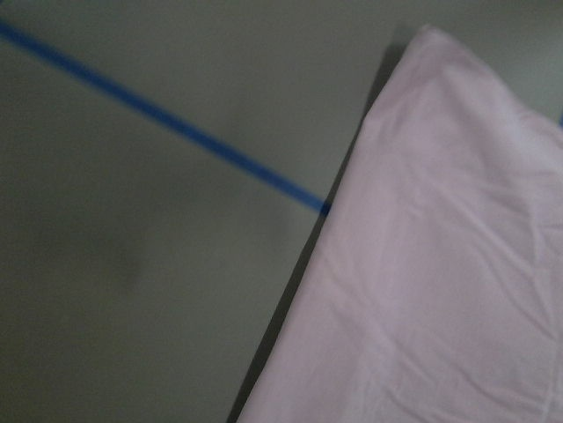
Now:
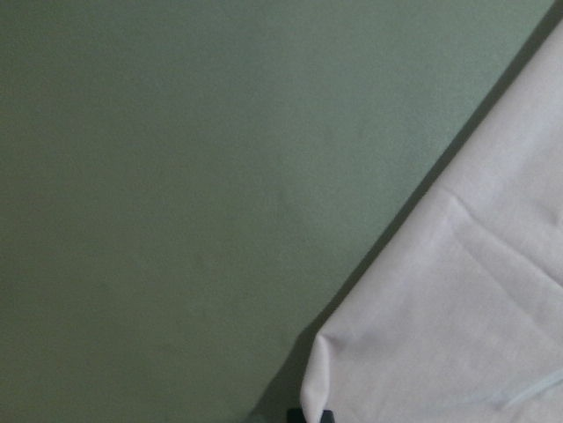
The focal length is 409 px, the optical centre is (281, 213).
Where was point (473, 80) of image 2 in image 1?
out of view
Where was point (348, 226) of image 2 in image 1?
out of view
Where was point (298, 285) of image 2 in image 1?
out of view
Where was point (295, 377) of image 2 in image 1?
out of view
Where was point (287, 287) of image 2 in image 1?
out of view
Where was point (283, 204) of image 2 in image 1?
out of view
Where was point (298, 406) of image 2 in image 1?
out of view
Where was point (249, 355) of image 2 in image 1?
out of view
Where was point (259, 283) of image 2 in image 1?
out of view
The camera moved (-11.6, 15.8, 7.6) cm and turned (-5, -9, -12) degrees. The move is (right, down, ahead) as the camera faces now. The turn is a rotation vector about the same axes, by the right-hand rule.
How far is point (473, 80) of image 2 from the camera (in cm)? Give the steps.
Match in image 1: out of view, so can't triangulate
Depth by eye ≈ 17.0 cm
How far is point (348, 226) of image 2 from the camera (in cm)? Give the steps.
Match in image 1: out of view, so can't triangulate
Depth by eye ≈ 16.2 cm
